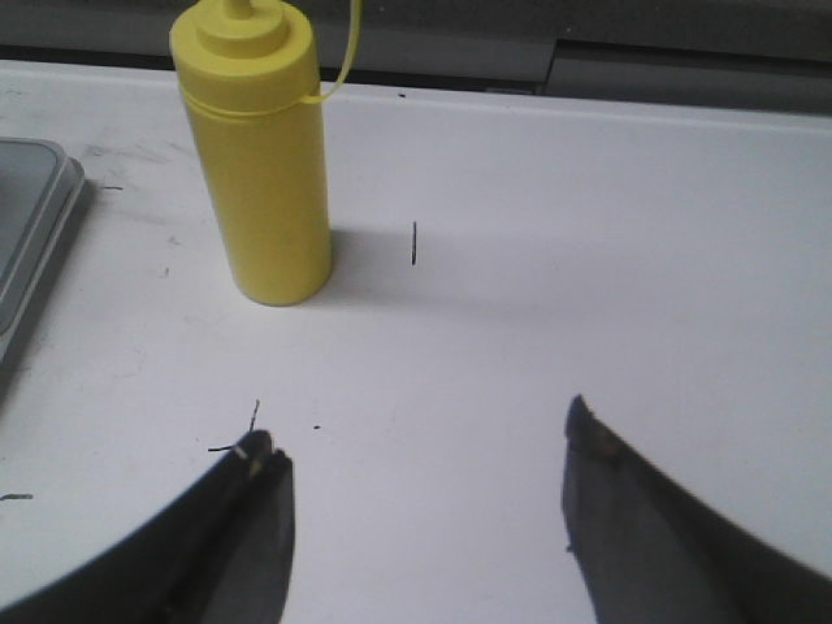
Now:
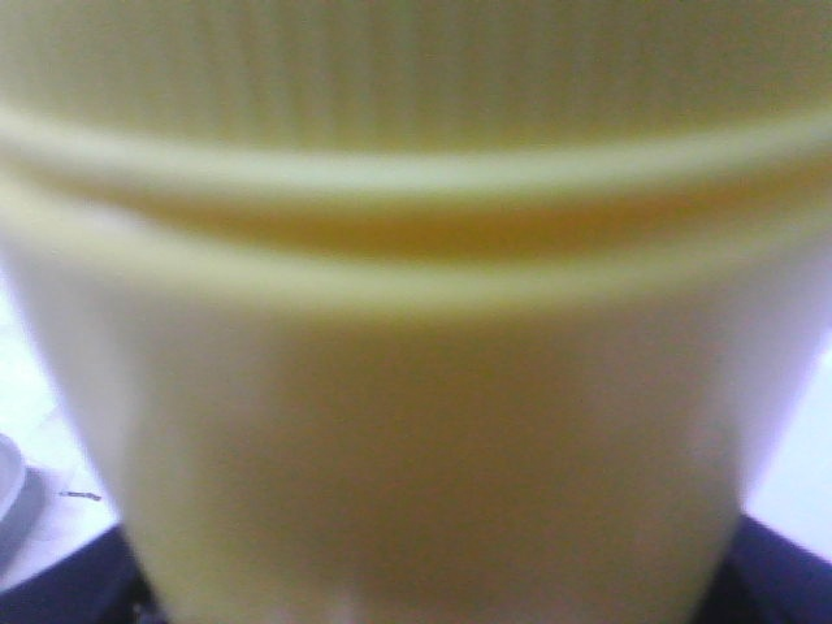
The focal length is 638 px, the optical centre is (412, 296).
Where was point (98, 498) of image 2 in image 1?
[121, 188]
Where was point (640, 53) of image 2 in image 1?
out of view
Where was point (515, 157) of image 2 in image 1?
out of view
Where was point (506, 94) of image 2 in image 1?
out of view
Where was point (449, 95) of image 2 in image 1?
out of view
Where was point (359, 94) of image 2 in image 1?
out of view
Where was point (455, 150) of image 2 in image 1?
out of view
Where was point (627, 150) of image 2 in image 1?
out of view
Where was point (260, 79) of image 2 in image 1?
out of view
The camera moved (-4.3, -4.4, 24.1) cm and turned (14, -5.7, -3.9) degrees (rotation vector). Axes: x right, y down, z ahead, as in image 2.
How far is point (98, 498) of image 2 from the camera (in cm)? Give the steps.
Same point in image 1: (121, 188)
Lens distortion: small
With the camera's turn undone = (121, 188) rotated by (-14, 5.7, 3.9) degrees = (201, 330)
Parallax in y = 330 - 498 = -168 px
Pixels from centre = 330 - 296 = 34 px
Depth = (focal length × move down - pixels from centre × move ahead) / parallax = (638 × (-4.4) - 34 × 24.1) / (-168) = (-2807.2 - 819.4) / (-168) = -3626.6 / (-168) = 21.6 cm
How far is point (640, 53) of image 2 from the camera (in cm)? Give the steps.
Same point in image 1: out of view, so can't triangulate
Depth by eye ≈ 17.9 cm
